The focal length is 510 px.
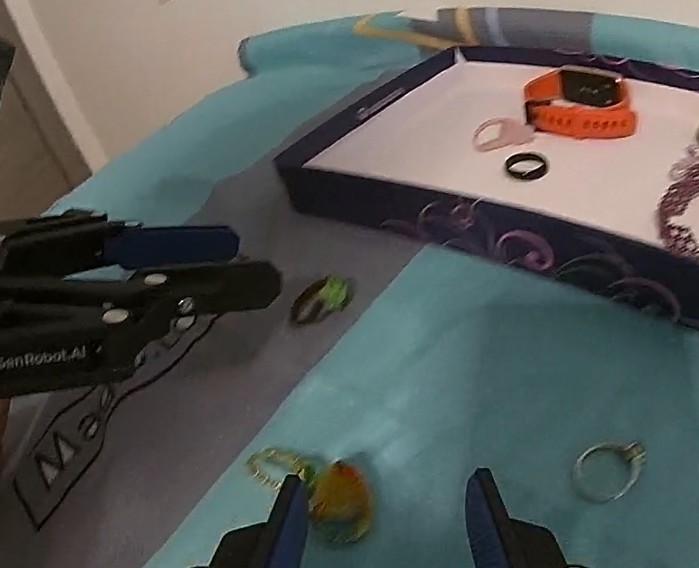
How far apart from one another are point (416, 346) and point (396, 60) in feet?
1.222

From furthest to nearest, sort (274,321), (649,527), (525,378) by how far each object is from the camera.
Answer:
(274,321) → (525,378) → (649,527)

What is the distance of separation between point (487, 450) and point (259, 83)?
1.646 ft

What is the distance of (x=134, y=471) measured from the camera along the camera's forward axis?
0.170m

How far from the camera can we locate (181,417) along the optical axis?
184 millimetres

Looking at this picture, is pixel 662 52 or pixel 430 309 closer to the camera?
pixel 430 309

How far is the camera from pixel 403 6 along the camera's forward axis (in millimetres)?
434

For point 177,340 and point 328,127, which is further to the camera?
point 328,127

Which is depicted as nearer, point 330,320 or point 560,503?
point 560,503

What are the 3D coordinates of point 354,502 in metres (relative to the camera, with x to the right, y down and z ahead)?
(0.001, 0.060, 0.130)

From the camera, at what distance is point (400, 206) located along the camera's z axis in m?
0.212

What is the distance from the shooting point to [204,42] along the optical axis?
681mm

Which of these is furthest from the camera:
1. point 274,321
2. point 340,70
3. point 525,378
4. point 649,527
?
point 340,70

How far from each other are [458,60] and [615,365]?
27.6 cm

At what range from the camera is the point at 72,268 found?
193 mm

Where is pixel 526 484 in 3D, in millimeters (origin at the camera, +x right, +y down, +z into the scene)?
(49, 55, 125)

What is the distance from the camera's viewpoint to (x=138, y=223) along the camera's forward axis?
20.4 cm

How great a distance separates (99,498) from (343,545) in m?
0.103

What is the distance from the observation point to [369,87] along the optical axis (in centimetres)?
39.3

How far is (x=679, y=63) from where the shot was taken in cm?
27.5

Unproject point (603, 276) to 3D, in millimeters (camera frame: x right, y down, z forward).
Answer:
(87, -5, 158)

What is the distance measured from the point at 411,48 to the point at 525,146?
0.793 ft

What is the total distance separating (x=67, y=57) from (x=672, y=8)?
1305 millimetres
